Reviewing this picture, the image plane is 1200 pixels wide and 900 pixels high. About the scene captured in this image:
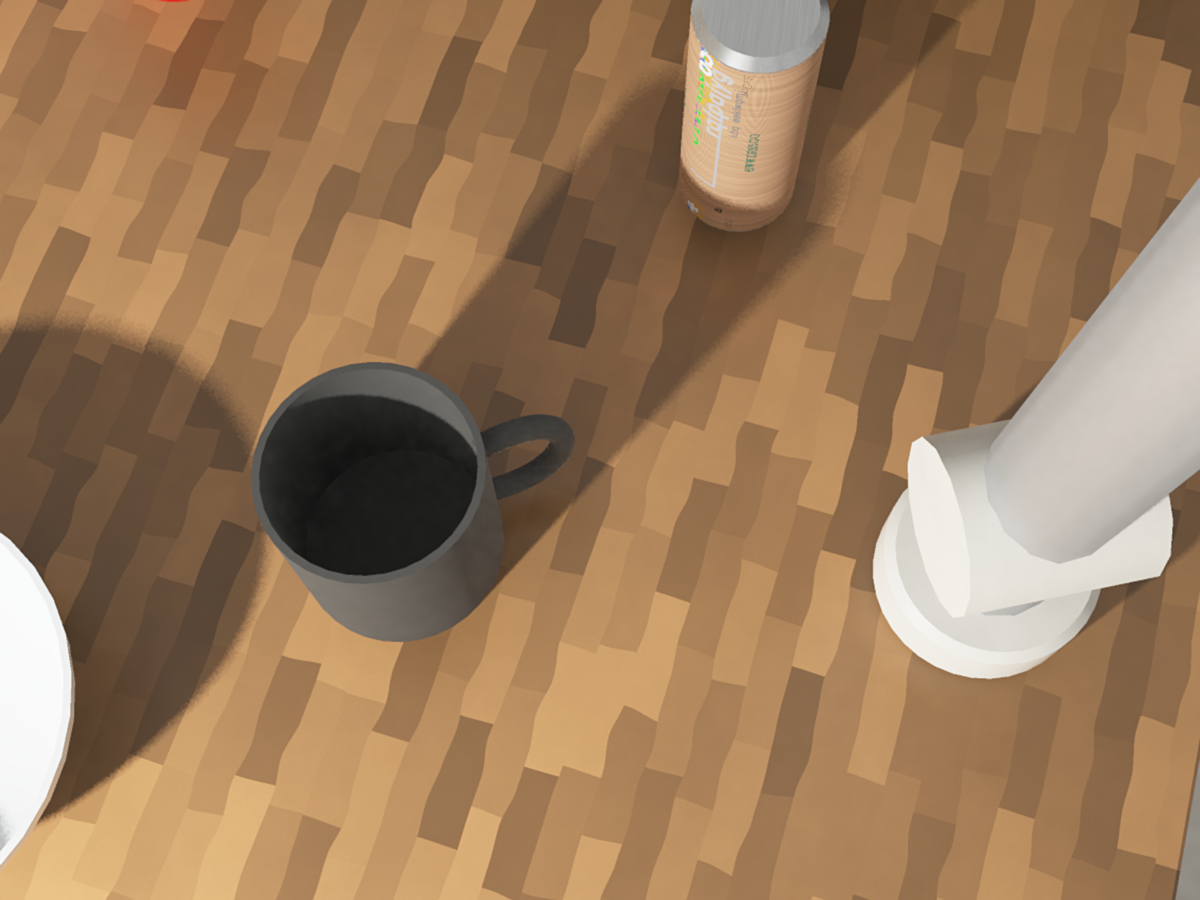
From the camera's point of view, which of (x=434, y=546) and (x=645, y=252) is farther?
(x=645, y=252)

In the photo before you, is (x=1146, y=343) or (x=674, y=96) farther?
(x=674, y=96)

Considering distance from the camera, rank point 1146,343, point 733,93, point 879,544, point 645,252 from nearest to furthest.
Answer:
point 1146,343
point 733,93
point 879,544
point 645,252

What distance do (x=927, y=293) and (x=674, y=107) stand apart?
0.489 feet

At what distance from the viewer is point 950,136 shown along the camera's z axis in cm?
71.3

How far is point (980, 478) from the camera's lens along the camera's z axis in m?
0.52

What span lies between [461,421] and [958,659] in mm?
217

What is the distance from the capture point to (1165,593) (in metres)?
0.64

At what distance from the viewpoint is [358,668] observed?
63.0 cm

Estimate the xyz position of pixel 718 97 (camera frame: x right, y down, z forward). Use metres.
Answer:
(0.047, -0.139, 0.598)

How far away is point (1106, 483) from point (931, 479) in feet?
0.36

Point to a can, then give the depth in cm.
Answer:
(748, 106), 59.6 cm

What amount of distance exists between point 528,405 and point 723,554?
4.25 inches

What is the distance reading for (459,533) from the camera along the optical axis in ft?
1.81

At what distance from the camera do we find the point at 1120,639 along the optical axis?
2.068ft

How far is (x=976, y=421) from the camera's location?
664mm

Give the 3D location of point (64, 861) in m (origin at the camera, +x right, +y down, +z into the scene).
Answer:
(-0.213, 0.164, 0.605)

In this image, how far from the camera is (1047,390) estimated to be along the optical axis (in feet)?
1.47
